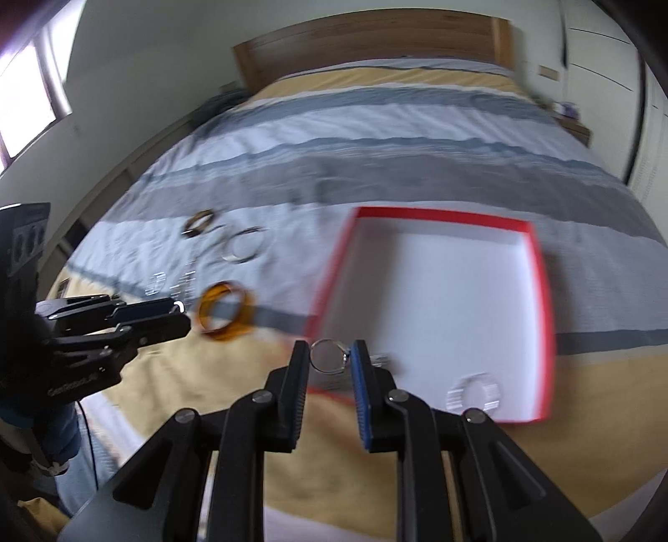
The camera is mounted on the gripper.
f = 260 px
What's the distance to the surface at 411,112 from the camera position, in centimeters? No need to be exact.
Close to 59 cm.
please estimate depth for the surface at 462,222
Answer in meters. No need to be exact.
0.25 m, roughly.
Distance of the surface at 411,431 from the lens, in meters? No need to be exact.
I'd say 0.06 m.
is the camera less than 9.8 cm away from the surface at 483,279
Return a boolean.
False
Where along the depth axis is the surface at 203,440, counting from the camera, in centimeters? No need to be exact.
Roughly 6 cm.
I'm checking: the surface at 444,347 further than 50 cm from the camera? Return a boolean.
False
